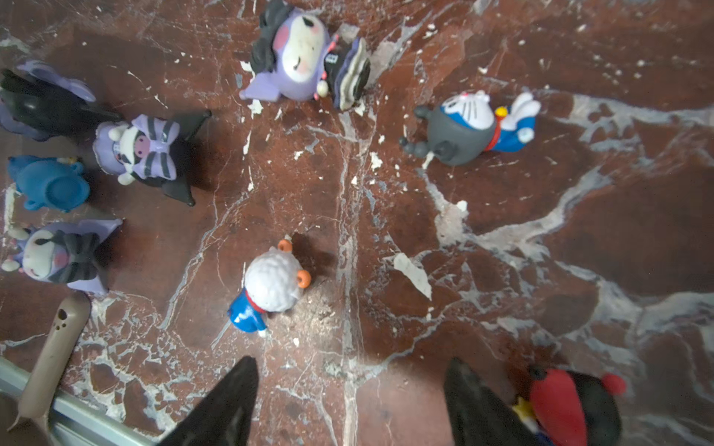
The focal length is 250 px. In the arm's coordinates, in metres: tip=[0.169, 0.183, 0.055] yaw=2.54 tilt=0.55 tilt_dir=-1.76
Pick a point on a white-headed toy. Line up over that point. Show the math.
White-headed toy: pixel (270, 285)
Where the gripper would land: (365, 323)
Error right in the picture ≈ -0.043 m
Error up in the picture ≈ 0.022 m
Picture right, in the arm's axes = (cos(yaw), sin(yaw)) = (cos(2.54), sin(2.54)) = (-0.824, 0.566)
Picture up, in the arm's axes = (-sin(yaw), cos(yaw)) = (-0.566, -0.824)
Move = error right × picture right + error up × picture up = -0.043 × (-0.824, 0.566) + 0.022 × (-0.566, -0.824) = (0.023, -0.042) m
Goal = tip + move = (0.169, 0.183) + (0.023, -0.042) = (0.192, 0.141) m
Distance to move = √(0.023² + (-0.042)²) = 0.048 m
Lined up before the move (within 0.02 m)? 0.048 ≥ 0.02, so no
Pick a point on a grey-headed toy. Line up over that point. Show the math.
Grey-headed toy: pixel (471, 123)
Where the gripper would land: (365, 323)
Error right in the picture ≈ 0.050 m
Error up in the picture ≈ 0.090 m
Picture right, in the arm's axes = (cos(yaw), sin(yaw)) = (cos(2.54), sin(2.54)) = (-0.824, 0.566)
Picture up, in the arm's axes = (-sin(yaw), cos(yaw)) = (-0.566, -0.824)
Move = error right × picture right + error up × picture up = 0.050 × (-0.824, 0.566) + 0.090 × (-0.566, -0.824) = (-0.092, -0.046) m
Goal = tip + move = (0.169, 0.183) + (-0.092, -0.046) = (0.077, 0.137) m
Distance to move = √((-0.092)² + (-0.046)²) = 0.103 m
Lined up before the move (within 0.02 m)? 0.103 ≥ 0.02, so no
